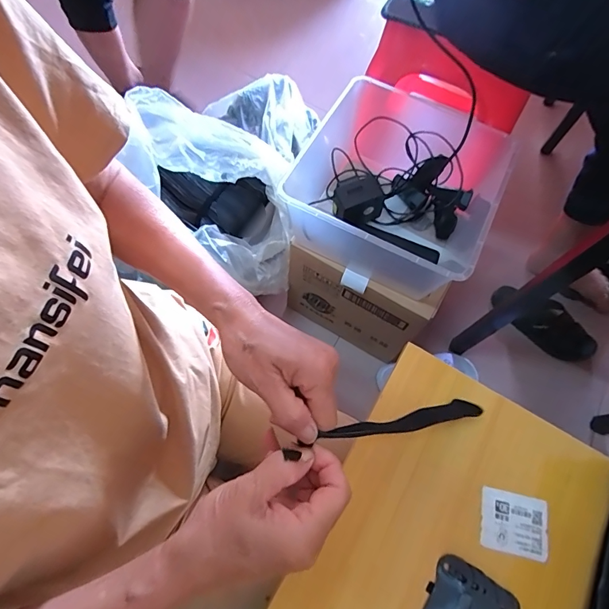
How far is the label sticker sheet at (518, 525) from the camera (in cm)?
34.9
